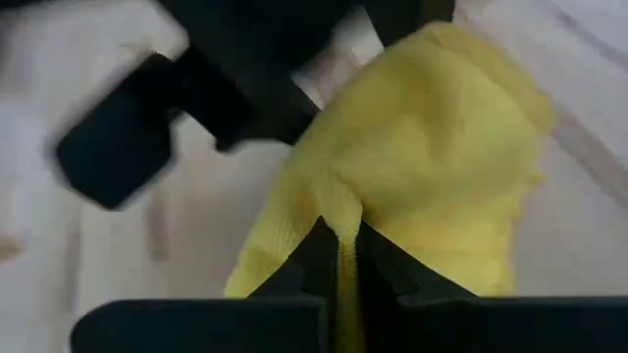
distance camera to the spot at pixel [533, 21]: 203 millimeters
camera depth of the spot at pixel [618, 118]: 161 millimeters
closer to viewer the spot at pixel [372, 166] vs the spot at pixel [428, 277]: The spot at pixel [428, 277]
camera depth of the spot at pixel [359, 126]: 100 millimeters
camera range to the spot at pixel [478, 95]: 108 millimeters
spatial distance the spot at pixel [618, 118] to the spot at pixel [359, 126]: 156 millimeters
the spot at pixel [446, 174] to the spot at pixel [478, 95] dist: 31 millimeters
